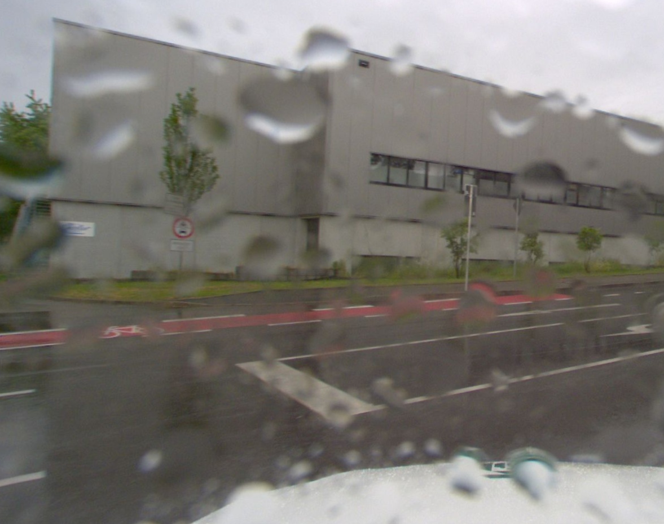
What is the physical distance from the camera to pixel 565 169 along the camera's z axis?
29.1 meters

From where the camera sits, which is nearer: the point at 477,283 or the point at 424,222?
the point at 477,283

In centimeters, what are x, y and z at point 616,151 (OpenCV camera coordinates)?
(1723, -674, 3027)

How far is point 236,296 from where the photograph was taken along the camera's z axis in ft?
54.8

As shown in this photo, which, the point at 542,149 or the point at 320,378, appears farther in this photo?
the point at 542,149

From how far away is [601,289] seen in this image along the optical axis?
17.3 meters

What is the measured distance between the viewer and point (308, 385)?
21.1 ft

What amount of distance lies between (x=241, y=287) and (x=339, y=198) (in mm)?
7043

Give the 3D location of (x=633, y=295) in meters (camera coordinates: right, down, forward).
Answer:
(9.19, 1.06, 15.15)

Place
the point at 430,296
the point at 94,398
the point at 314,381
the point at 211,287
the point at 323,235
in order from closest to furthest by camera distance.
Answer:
the point at 314,381 < the point at 430,296 < the point at 211,287 < the point at 323,235 < the point at 94,398

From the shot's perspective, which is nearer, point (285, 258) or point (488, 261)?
point (488, 261)

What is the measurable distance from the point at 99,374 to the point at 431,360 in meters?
23.4

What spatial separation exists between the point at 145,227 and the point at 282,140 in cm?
743

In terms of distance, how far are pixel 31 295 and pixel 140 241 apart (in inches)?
349

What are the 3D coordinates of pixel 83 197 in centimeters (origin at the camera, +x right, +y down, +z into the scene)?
(-997, -275, 2764)

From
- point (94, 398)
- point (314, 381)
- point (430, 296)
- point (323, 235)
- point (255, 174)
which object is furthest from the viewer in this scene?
point (255, 174)

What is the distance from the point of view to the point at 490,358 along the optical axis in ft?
23.9

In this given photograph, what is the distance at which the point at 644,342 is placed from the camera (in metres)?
7.95

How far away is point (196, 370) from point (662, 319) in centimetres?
1236

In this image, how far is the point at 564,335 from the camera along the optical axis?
8.87 m

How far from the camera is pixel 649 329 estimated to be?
9238mm

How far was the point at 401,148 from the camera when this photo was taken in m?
26.3

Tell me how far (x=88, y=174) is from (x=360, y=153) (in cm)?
1145
